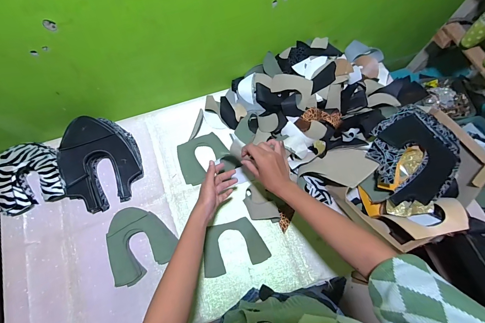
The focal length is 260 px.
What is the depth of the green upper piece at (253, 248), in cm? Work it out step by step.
Opposite edges: (204, 274), (271, 253)
Real size ≈ 17.9 cm
Size in pixels = √((271 - 204)² + (274 - 253)²) = 70 px
Distance from the camera = focal length · real size / size in pixels = 260 · 17.9 / 70 = 66.5 cm
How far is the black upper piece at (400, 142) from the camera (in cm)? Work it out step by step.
Opposite edges: (412, 105), (412, 202)
Real size ≈ 23.0 cm
Size in pixels = 202 - 105 = 97 px
Distance from the camera = focal length · real size / size in pixels = 260 · 23.0 / 97 = 61.6 cm
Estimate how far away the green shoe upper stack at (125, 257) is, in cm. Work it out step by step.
Opposite edges: (130, 207), (130, 286)
Real size ≈ 19.8 cm
Size in pixels = 286 - 207 = 79 px
Distance from the camera = focal length · real size / size in pixels = 260 · 19.8 / 79 = 65.2 cm
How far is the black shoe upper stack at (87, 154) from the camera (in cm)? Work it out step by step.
Opposite edges: (92, 117), (92, 213)
Real size ≈ 25.7 cm
Size in pixels = 213 - 117 = 96 px
Distance from the camera = focal length · real size / size in pixels = 260 · 25.7 / 96 = 69.6 cm
